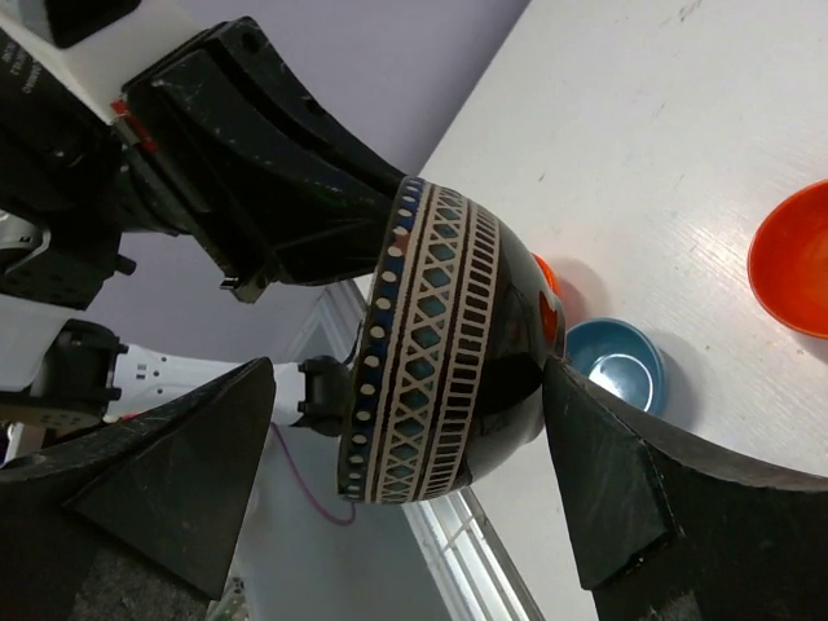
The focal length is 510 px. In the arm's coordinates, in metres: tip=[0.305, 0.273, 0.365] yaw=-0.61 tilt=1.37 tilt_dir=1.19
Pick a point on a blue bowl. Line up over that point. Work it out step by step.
Blue bowl: pixel (608, 349)
Going straight down, the gripper lands at: (777, 458)
Offset right in the image ≈ -0.111 m
Offset up in the image ≈ 0.105 m
Image right, in the arm's axes = (cos(yaw), sin(yaw)) = (cos(-0.61), sin(-0.61)) = (0.820, -0.573)
Image up, in the arm's axes = (-sin(yaw), cos(yaw)) = (0.573, 0.820)
Move = offset right * image right + offset up * image up = -0.111 * (0.820, -0.573) + 0.105 * (0.573, 0.820) = (-0.031, 0.150) m
Target = tip + move = (0.305, 0.273) + (-0.031, 0.150) = (0.274, 0.423) m
Distance to move = sqrt((-0.031)^2 + 0.150^2) = 0.153 m
Lined up to begin with (within 0.02 m)? 0.153 >= 0.02, so no
